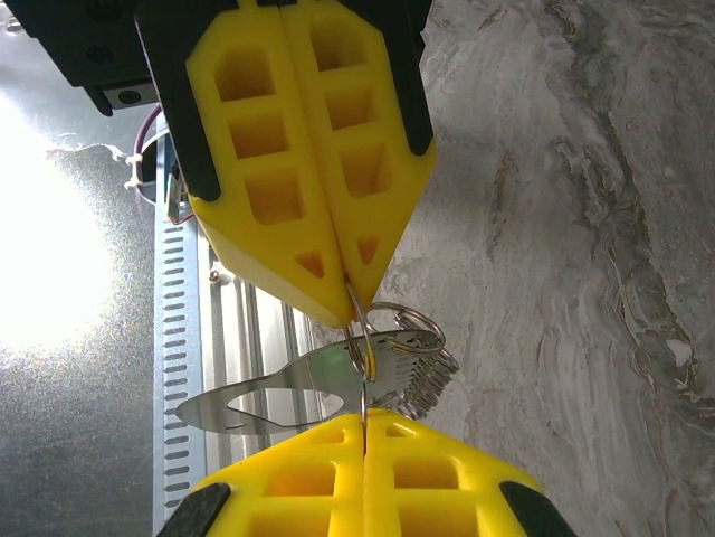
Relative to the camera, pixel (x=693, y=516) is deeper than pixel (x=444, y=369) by 17.8 cm.
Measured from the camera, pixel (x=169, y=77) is 7.8 cm away.
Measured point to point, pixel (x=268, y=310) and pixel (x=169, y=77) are 30.5 cm apart.
